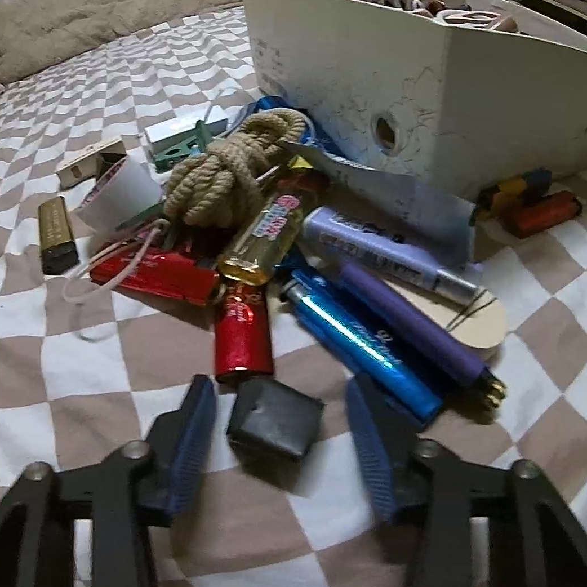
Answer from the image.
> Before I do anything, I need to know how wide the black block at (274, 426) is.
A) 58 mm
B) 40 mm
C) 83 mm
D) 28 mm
D) 28 mm
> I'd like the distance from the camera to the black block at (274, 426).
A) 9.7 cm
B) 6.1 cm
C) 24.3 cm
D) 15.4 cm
A) 9.7 cm
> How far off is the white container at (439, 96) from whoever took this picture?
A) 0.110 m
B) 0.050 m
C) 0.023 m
A) 0.110 m
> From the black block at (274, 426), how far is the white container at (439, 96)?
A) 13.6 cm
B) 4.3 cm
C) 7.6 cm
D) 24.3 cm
A) 13.6 cm
